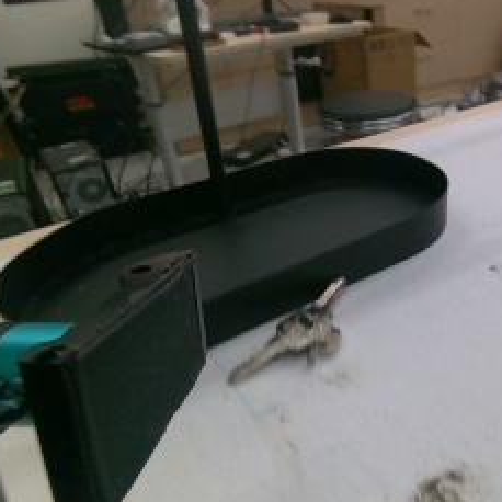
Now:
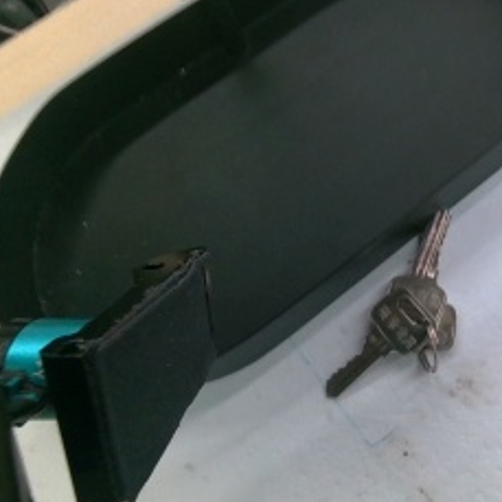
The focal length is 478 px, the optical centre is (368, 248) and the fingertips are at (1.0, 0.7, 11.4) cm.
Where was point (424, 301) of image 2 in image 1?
[317, 319]
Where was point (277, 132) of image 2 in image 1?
[238, 249]
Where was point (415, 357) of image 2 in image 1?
[305, 358]
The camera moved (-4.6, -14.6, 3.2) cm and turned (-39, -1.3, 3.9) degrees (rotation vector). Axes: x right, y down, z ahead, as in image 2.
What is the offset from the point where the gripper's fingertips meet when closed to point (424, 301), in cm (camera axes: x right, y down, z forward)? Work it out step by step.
Match in image 1: (317, 319)
Lens distortion: small
Corrected for the turn = (317, 319) rotated by (39, 1.3, -3.9) degrees = (315, -30)
Disparity in y = -30 - 301 = -331 px
Pixels from centre = -30 - 248 = -278 px
Depth = (focal length × move down - pixels from centre × move ahead) / disparity = (478 × (-14.6) - (-278) × 3.2) / (-331) = (-6978.8 - (-889.6)) / (-331) = -6089.2 / (-331) = 18.4 cm
Right of the camera = (x - centre x) × depth / focal length = (424 - 368) × 18.4 / 478 = 2.2 cm
Down from the camera = (y - centre y) × depth / focal length = (301 - 248) × 18.4 / 478 = 2.0 cm
Offset = (right, down, depth) - fingertips = (2.2, 2.0, 18.4) - (1.0, 0.7, 11.4) = (1.2, 1.3, 7.0) cm
Between the fingers? no
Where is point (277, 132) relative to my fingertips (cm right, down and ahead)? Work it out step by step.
Match in image 1: (238, 249)
Lens distortion: small
Corrected for the turn = (238, 249) rotated by (39, 1.3, -3.9) degrees = (203, -123)
Disparity in y = -123 - 132 = -255 px
Pixels from centre = -123 - 248 = -371 px
Depth = (focal length × move down - pixels from centre × move ahead) / disparity = (478 × (-14.6) - (-371) × 3.2) / (-255) = (-6978.8 - (-1187.2)) / (-255) = -5791.6 / (-255) = 22.7 cm
Right of the camera = (x - centre x) × depth / focal length = (277 - 368) × 22.7 / 478 = -4.3 cm
Down from the camera = (y - centre y) × depth / focal length = (132 - 248) × 22.7 / 478 = -5.5 cm
Offset = (right, down, depth) - fingertips = (-4.3, -5.5, 22.7) - (1.0, 0.7, 11.4) = (-5.3, -6.2, 11.3) cm
Between the fingers? no
